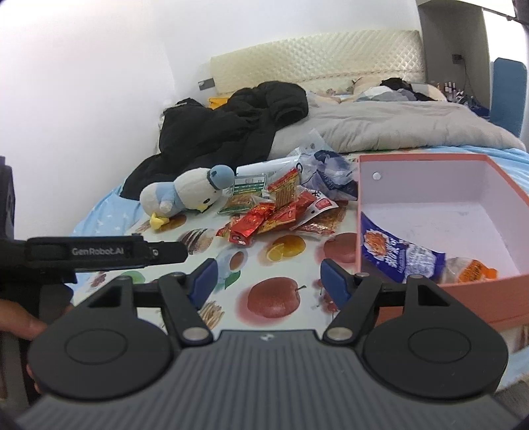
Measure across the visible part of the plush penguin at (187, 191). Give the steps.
Physical span ~ 9.6 cm
Edges: (181, 174), (195, 209)
Span in the image = sqrt((195 - 181)**2 + (209 - 174)**2) = 38 px
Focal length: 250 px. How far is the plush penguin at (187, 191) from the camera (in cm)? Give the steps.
Distance = focal length * physical span / span in the image = 250 * 9.6 / 38 = 63.2 cm
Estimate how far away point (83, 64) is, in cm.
104.4
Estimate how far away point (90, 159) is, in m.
1.22
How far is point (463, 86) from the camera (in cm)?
137.5
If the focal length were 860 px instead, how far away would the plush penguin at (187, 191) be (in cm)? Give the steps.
Distance = focal length * physical span / span in the image = 860 * 9.6 / 38 = 217.3 cm
